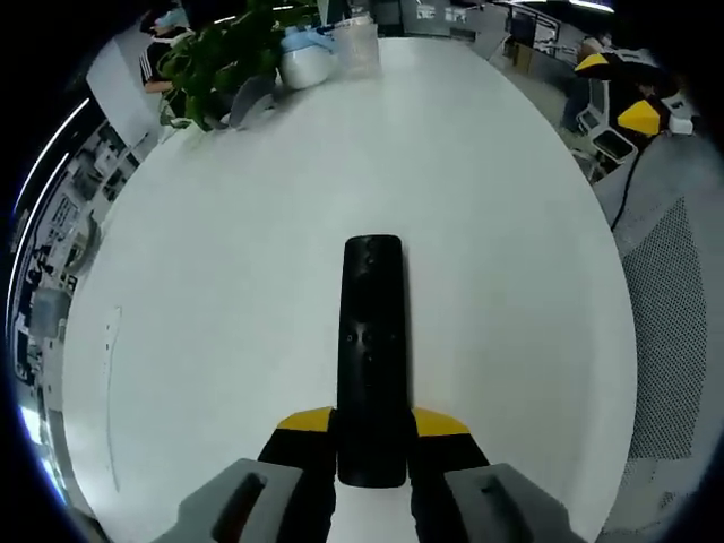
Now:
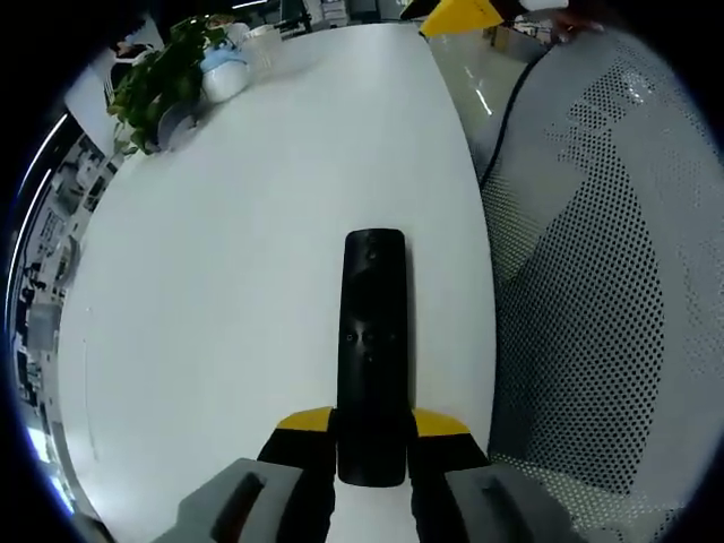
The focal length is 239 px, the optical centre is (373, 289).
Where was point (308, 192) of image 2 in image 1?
[504, 216]
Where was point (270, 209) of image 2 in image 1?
[470, 225]
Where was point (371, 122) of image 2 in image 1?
[520, 153]
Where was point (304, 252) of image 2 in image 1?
[525, 279]
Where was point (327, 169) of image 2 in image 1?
[510, 194]
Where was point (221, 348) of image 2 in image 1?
[444, 388]
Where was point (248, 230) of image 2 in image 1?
[449, 243]
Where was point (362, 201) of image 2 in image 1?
[552, 236]
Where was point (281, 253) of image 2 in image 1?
[502, 278]
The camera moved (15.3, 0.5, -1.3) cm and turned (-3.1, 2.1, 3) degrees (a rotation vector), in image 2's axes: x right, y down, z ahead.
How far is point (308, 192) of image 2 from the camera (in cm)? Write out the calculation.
Match in image 1: (504, 216)
Lens distortion: too large to triangulate
Estimated depth ~ 18.3 cm
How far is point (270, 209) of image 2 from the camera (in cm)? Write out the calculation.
Match in image 1: (470, 225)
Lens distortion: too large to triangulate
Estimated depth ~ 18.2 cm
